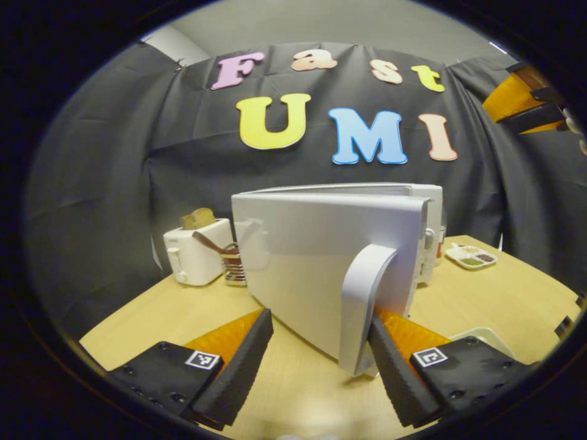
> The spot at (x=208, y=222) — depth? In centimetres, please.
58.9 centimeters.
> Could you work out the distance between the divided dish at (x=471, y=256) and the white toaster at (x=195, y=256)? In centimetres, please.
87.2 centimeters.
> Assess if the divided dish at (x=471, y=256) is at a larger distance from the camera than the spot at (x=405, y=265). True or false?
True.
